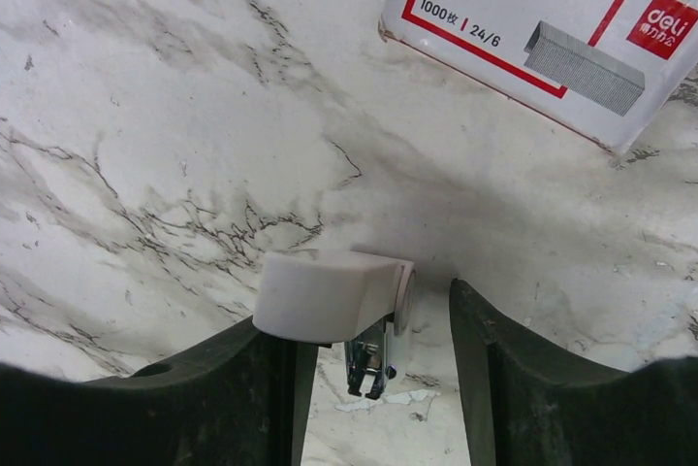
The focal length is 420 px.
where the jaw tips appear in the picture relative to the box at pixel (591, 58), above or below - Below.
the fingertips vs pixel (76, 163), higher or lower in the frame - Lower.
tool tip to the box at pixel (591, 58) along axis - 1 centimeter.
